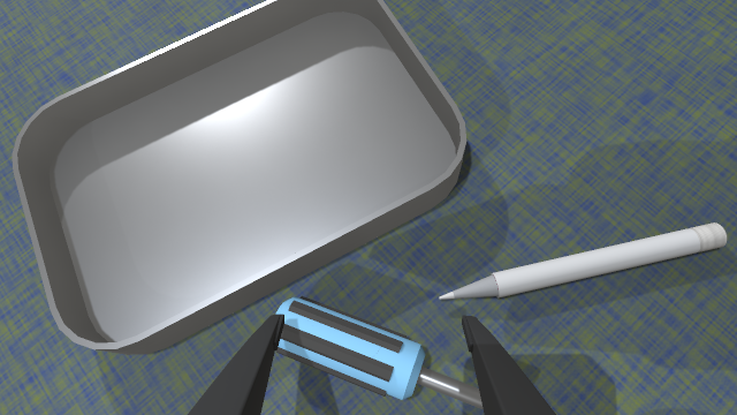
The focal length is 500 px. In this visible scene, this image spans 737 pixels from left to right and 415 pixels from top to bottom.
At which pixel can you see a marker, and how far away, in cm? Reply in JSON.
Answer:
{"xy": [595, 262], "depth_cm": 21.7}

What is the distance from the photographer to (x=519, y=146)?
25.1cm

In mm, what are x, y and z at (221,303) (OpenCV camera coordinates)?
(-63, 41, 215)

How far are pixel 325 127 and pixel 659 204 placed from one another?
16.6 cm

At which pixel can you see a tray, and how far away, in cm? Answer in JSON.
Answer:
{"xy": [230, 167], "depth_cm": 25.6}

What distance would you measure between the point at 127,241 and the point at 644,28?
29.1 centimetres

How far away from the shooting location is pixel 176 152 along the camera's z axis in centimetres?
26.2

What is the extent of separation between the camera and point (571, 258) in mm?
219

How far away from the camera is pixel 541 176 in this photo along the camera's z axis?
0.802 ft

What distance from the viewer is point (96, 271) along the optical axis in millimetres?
242

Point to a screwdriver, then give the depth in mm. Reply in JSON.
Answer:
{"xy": [362, 352], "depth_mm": 198}

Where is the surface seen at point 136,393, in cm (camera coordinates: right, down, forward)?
(-10.3, 8.3, 22.3)

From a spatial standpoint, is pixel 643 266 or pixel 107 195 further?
pixel 107 195

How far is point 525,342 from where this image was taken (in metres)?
0.218

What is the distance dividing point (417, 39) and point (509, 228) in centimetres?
11.9

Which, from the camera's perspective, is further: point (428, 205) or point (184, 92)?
point (184, 92)

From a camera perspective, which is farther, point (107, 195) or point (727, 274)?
point (107, 195)

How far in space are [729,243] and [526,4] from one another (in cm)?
16.0

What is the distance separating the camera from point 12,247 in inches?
9.98

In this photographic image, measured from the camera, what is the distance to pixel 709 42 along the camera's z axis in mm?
264
